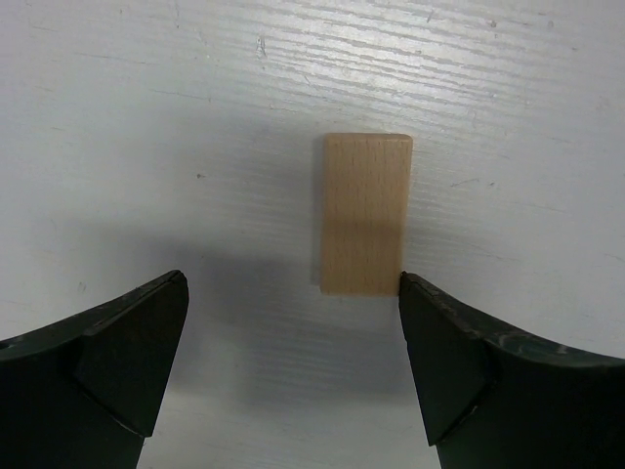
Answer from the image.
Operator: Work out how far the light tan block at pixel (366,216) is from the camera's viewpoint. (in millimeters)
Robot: about 135 mm
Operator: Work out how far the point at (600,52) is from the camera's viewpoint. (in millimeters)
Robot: about 128 mm
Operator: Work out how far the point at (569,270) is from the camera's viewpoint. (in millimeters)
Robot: about 151 mm
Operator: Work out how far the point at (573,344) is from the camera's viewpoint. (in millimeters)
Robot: about 160 mm
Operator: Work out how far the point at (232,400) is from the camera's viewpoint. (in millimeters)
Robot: about 179 mm
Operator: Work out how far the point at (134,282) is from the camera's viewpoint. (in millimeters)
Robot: about 164 mm
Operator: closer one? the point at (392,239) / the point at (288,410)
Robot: the point at (392,239)
